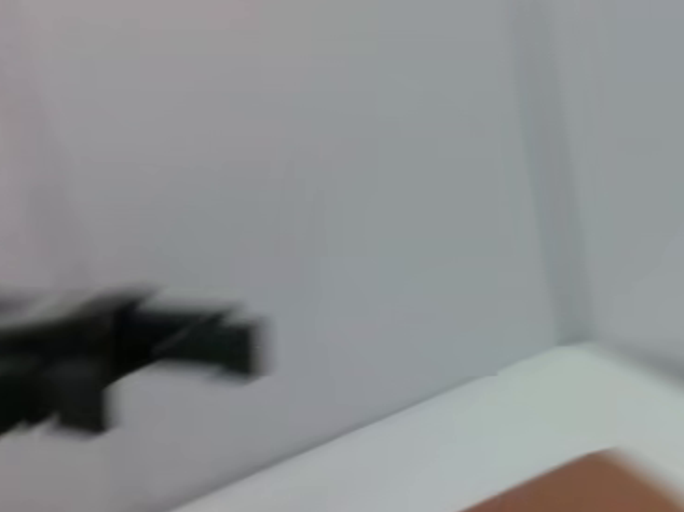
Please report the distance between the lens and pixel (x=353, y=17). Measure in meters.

Approximately 0.850 m.

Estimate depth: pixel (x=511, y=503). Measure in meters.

0.652 m from the camera.

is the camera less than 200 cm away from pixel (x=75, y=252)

Yes

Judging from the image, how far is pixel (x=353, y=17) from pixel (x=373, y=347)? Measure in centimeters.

Close to 25.9 cm.

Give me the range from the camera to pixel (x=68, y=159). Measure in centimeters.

It's roughly 78.1 cm from the lens.

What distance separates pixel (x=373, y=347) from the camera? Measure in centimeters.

Somewhere near 89.9 cm.

